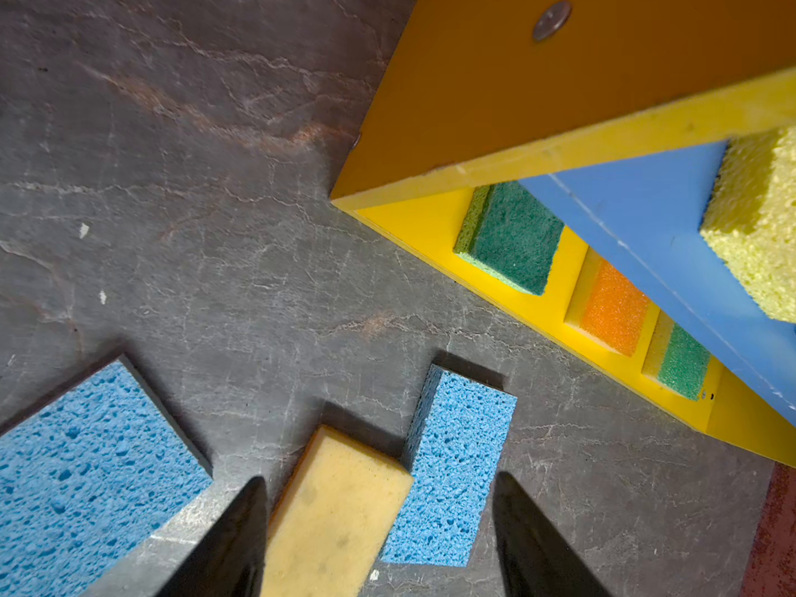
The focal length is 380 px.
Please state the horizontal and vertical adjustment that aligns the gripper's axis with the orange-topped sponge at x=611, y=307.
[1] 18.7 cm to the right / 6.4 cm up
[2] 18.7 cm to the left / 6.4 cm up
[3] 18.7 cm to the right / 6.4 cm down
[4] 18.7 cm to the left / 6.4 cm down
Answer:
3
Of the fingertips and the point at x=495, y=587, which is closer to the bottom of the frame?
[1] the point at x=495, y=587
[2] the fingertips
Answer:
1
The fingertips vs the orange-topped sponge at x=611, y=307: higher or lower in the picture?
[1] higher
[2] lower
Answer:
2
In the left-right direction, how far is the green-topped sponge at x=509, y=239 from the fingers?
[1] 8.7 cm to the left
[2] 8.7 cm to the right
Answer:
2
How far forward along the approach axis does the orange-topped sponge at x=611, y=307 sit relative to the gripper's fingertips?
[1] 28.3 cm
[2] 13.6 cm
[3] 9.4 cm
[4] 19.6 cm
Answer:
4
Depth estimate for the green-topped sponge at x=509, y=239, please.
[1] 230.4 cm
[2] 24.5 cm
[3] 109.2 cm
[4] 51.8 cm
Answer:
2
